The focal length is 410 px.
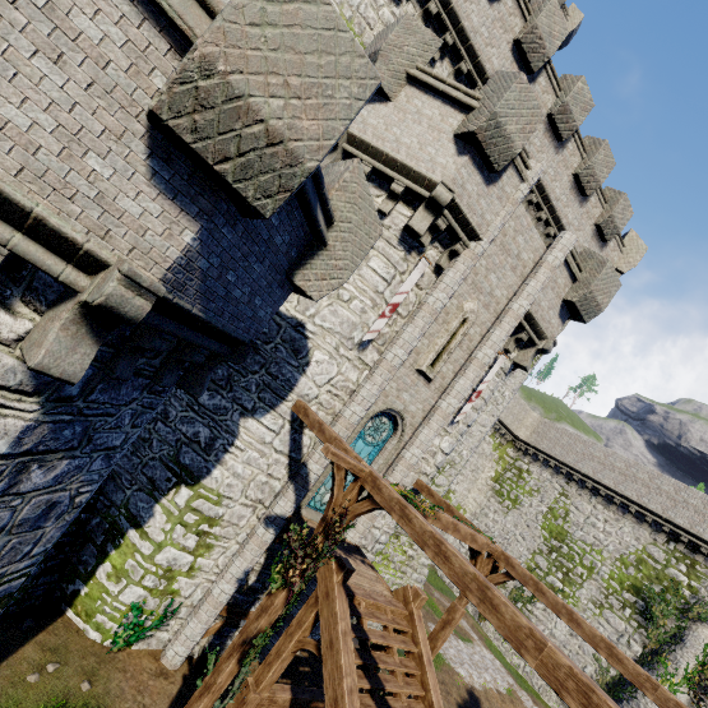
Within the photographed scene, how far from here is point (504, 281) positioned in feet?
43.6

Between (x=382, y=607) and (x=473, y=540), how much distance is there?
2763 millimetres

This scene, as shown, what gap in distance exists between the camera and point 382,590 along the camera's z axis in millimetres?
10786

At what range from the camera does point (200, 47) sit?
10.7 feet

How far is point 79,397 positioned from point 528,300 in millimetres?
12496

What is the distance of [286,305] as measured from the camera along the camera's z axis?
10.9 metres

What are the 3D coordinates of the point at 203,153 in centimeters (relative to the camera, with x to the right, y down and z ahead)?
(-138, -183, 369)

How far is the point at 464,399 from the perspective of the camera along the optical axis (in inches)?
555

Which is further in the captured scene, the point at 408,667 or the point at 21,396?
the point at 408,667

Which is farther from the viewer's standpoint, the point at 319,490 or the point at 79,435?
the point at 319,490

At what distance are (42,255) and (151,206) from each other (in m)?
1.08

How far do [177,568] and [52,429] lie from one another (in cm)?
721

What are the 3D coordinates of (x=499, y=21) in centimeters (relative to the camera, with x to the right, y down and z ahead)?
(483, -1113, 1399)

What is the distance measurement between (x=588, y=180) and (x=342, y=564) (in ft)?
59.9

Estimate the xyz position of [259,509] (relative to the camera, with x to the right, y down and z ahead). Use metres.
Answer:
(-2.63, 4.30, 11.13)

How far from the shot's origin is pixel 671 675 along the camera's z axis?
74.9 feet

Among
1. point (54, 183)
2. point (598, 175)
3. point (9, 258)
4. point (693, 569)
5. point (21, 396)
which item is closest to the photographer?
point (54, 183)

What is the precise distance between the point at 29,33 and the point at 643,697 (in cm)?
3442

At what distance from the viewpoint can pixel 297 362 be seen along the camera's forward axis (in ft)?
34.9

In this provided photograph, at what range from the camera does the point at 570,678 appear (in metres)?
4.45

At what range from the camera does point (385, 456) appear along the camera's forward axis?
42.3 ft

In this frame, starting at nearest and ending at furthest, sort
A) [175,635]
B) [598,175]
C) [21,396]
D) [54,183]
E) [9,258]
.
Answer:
[54,183], [9,258], [21,396], [175,635], [598,175]

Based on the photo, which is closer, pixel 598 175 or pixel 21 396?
pixel 21 396
